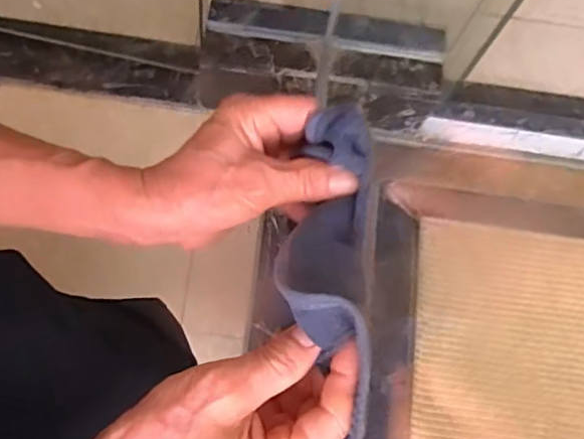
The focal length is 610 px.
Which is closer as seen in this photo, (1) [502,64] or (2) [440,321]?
(2) [440,321]

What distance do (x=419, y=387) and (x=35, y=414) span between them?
42.1 centimetres

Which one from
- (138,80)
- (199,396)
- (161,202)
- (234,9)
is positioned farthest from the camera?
(138,80)

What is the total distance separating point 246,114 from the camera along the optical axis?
1.059 feet

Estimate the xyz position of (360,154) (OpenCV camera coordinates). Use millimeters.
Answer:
(35, -33, 320)

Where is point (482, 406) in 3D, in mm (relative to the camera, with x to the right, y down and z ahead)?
(207, 203, 680)

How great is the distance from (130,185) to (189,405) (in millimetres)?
120

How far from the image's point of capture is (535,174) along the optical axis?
2.553 feet

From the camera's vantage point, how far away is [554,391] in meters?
0.691

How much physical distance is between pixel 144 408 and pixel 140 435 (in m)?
0.012

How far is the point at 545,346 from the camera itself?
706 millimetres

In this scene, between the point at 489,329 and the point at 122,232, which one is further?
the point at 489,329

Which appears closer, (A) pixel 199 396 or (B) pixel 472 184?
(A) pixel 199 396

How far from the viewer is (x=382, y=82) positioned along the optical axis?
2.196 ft

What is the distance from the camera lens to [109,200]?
314 millimetres

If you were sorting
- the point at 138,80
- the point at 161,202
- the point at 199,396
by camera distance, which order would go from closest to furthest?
the point at 199,396 → the point at 161,202 → the point at 138,80

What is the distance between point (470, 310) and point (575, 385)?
134mm

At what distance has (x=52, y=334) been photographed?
43.9 centimetres

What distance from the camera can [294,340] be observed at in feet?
0.919

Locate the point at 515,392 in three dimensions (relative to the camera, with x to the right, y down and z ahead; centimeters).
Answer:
(24.3, 18.9, 68.7)

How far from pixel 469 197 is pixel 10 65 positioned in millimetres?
587

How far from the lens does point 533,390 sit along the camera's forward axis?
2.260ft
